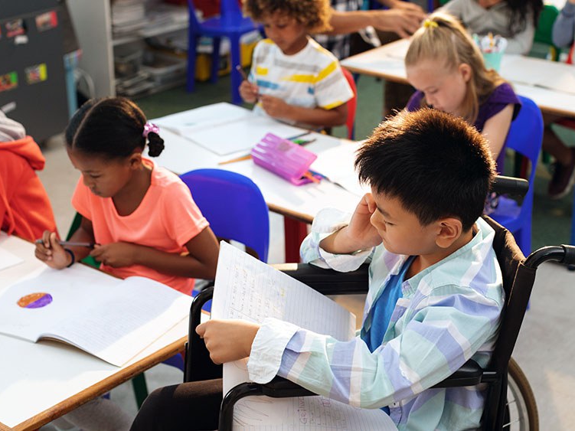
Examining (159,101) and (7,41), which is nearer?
(7,41)

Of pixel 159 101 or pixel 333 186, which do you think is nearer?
pixel 333 186

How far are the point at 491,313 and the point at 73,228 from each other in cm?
130

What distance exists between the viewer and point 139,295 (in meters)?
1.68

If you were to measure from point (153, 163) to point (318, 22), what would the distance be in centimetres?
110

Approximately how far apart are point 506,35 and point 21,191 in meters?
2.47

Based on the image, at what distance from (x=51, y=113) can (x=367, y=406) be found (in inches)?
129

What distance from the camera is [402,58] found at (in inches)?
144

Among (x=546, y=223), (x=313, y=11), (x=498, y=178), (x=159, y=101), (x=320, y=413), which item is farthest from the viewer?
(x=159, y=101)

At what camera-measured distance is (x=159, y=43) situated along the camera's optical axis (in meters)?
5.30

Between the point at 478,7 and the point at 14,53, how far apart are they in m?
2.20

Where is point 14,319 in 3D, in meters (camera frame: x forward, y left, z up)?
(1.64, 0.55, -0.21)

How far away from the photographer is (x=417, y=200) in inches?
49.9

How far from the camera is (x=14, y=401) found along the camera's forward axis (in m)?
1.37

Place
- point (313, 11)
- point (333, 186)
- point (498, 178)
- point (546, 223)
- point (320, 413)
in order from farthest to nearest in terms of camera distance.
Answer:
point (546, 223) → point (313, 11) → point (333, 186) → point (498, 178) → point (320, 413)

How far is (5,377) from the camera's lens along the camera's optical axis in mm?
1440

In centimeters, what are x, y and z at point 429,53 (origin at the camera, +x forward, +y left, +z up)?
(233, -41, 47)

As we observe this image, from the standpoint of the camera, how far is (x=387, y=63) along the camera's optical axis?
11.7 ft

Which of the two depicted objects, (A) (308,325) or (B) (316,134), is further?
(B) (316,134)

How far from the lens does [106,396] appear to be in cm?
215

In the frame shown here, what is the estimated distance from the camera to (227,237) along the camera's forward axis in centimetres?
209

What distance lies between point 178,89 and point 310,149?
2.72 m

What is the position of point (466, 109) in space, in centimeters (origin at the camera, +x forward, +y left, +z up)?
(241, -53, 32)
